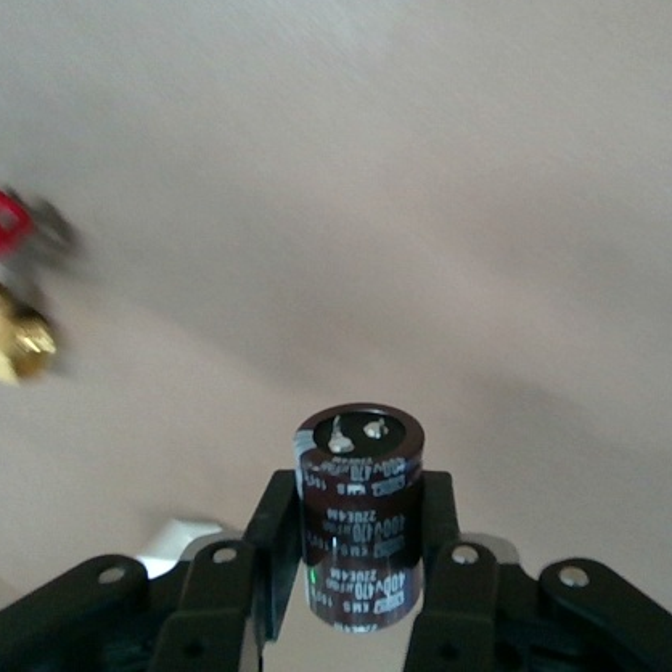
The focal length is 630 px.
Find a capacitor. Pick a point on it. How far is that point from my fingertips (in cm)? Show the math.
Where the fingertips would meet: at (359, 528), depth: about 16.4 cm
Capacitor: at (356, 450), depth: about 14.1 cm
Forward = object depth - fingertip depth = 14.1 - 16.4 = -2.3 cm
Right of the fingertips: about 0.1 cm
Down from the fingertips: about -2.7 cm
Distance = sqrt(forward^2 + right^2 + down^2) = sqrt((-2.3)^2 + 0.1^2 + (-2.7)^2) = 3.5 cm
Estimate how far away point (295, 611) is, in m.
0.28
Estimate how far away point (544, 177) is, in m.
0.21
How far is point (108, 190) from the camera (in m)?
0.23
